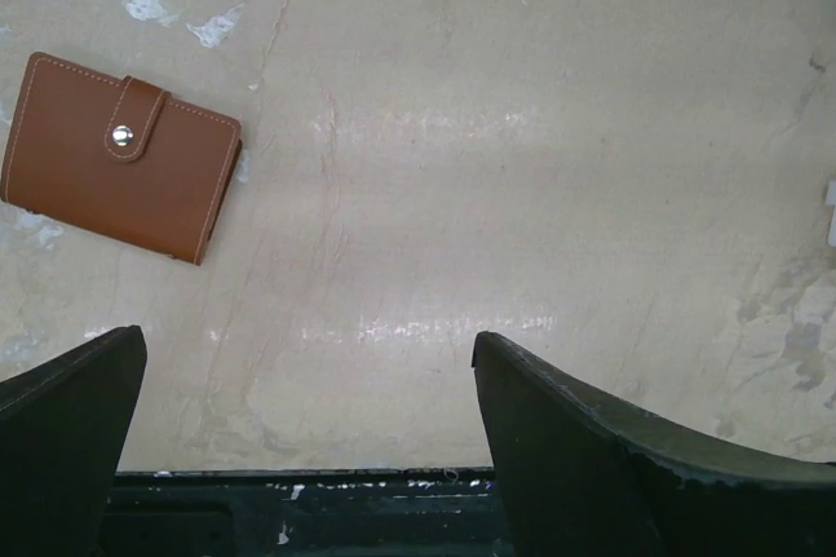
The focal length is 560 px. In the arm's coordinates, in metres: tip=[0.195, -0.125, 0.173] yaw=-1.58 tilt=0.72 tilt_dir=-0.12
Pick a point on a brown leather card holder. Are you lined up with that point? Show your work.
Brown leather card holder: pixel (120, 155)
Where the gripper would land, going straight down: (290, 257)
Offset right in the picture ≈ -0.083 m
Offset up in the picture ≈ 0.053 m
Picture right, in the arm's axes = (cos(yaw), sin(yaw)) = (cos(-1.58), sin(-1.58)) = (-0.009, -1.000)
Picture up, in the arm's axes = (-sin(yaw), cos(yaw)) = (1.000, -0.009)
Move = offset right · picture right + offset up · picture up = -0.083 · (-0.009, -1.000) + 0.053 · (1.000, -0.009) = (0.054, 0.083) m
Target = tip + move = (0.195, -0.125) + (0.054, 0.083) = (0.249, -0.042) m
Length of the move = √(0.054² + 0.083²) = 0.099 m
Lined up (within 0.02 m)? 0.099 ≥ 0.02, so no
